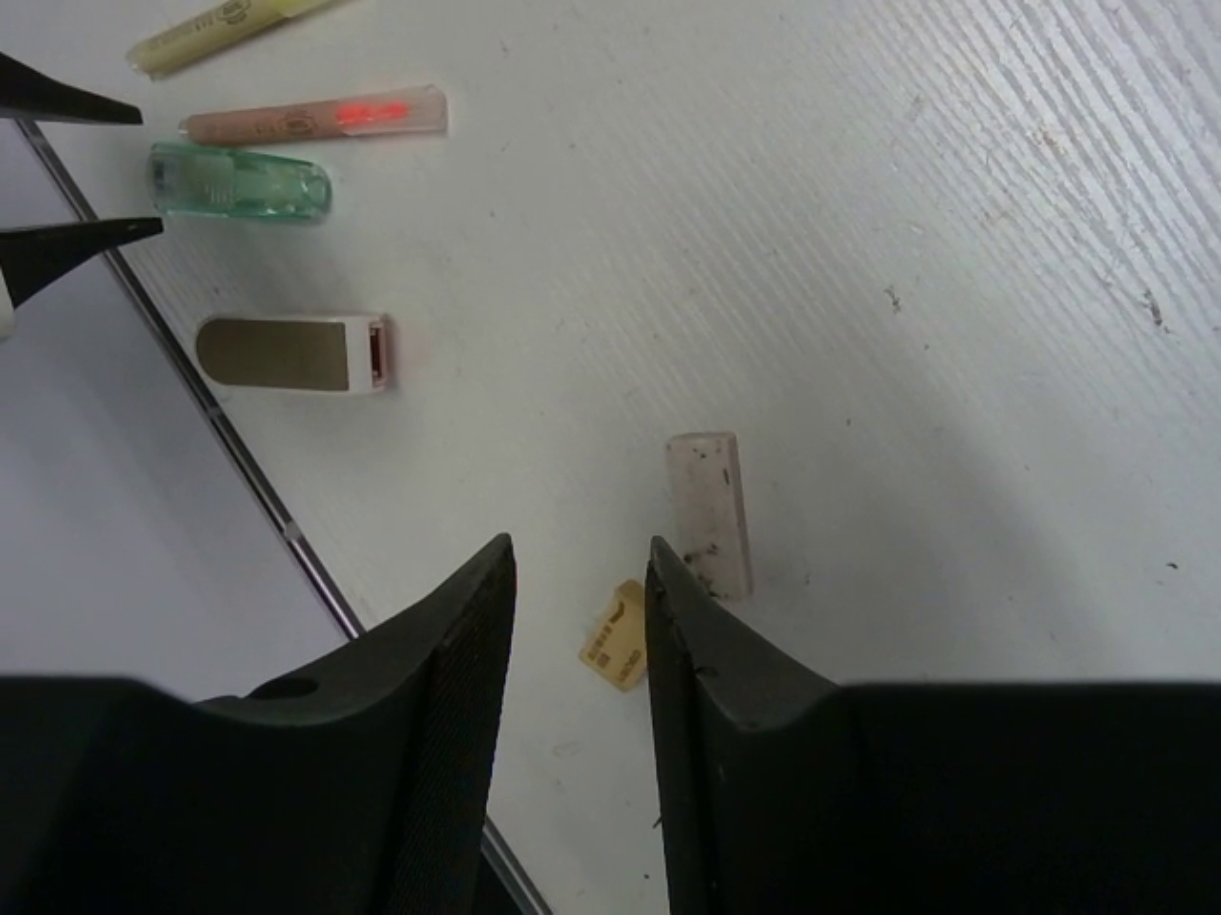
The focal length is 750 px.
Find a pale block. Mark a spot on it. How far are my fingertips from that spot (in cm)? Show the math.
Where the fingertips would meet: pixel (579, 552), depth ≈ 14.9 cm
Pale block: pixel (710, 511), depth ≈ 23.3 cm
Ahead = object depth − fingertip depth = 23.3 − 14.9 = 8.4 cm
Right of the fingertips ≈ 3.7 cm
Down from the fingertips ≈ -0.3 cm
Total distance = √(ahead² + right² + down²) = √(8.4² + 3.7² + (-0.3)²) = 9.2 cm
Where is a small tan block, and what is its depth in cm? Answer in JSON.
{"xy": [615, 633], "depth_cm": 25.6}
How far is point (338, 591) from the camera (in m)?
0.32
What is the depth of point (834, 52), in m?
0.20
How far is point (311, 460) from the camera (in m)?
0.31
